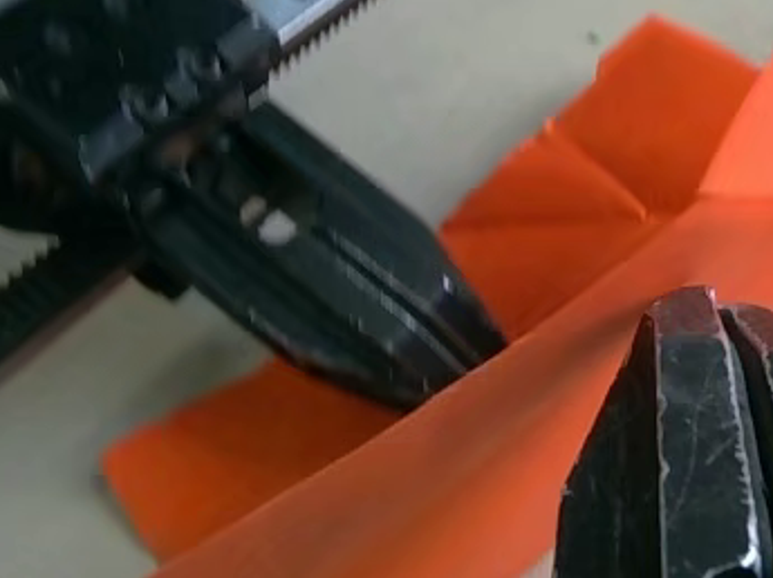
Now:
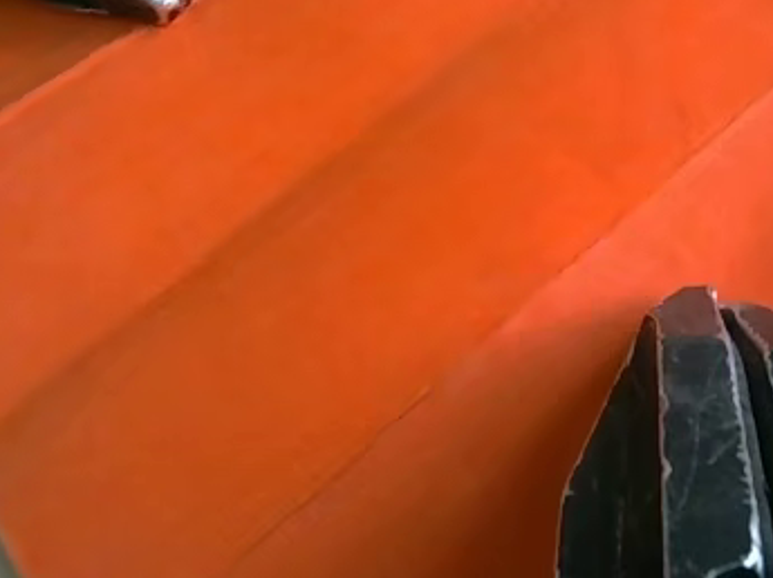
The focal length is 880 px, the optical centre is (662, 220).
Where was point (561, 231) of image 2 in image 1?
hidden
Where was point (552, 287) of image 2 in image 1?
out of view
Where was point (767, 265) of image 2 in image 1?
out of view
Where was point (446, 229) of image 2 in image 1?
hidden
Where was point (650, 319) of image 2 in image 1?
on the gripper
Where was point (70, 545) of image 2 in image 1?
out of view
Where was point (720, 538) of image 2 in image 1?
on the gripper
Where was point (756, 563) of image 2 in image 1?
on the gripper
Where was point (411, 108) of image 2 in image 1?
hidden
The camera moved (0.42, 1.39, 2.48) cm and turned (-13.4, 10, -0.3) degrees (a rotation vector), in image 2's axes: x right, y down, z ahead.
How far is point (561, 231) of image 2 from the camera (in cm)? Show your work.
Match in image 1: hidden, so can't triangulate
Depth by eye ≈ 10.9 cm
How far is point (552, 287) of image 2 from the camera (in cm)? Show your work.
Match in image 1: out of view, so can't triangulate
Depth by eye ≈ 10.6 cm
